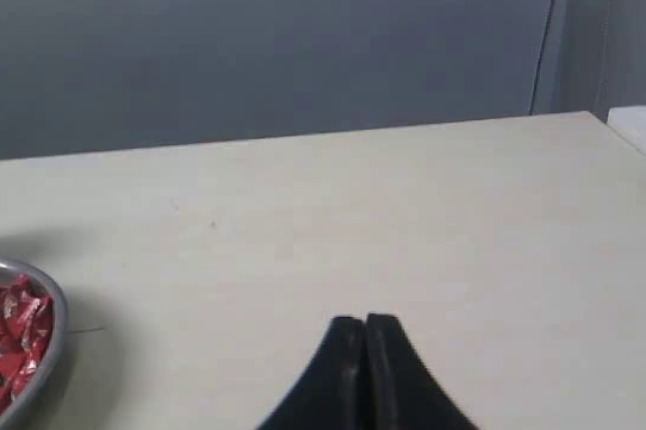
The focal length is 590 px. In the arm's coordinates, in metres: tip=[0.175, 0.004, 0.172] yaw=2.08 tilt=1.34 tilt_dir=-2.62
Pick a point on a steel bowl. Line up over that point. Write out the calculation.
Steel bowl: at (54, 338)
Going straight down, the gripper lands: below the image
Error right in the image ≈ -0.195 m
Error up in the image ≈ 0.170 m
Image right, in the arm's axes = (cos(yaw), sin(yaw)) = (cos(2.08), sin(2.08)) = (-0.487, 0.873)
Image up, in the arm's axes = (-sin(yaw), cos(yaw)) = (-0.873, -0.487)
Move = error right * image right + error up * image up = -0.195 * (-0.487, 0.873) + 0.170 * (-0.873, -0.487) = (-0.053, -0.253) m
Goal = tip + move = (0.175, 0.004) + (-0.053, -0.253) = (0.122, -0.249) m
Distance to move = sqrt((-0.053)^2 + (-0.253)^2) = 0.258 m
Lined up before moving (within 0.02 m)? 0.258 >= 0.02, so no
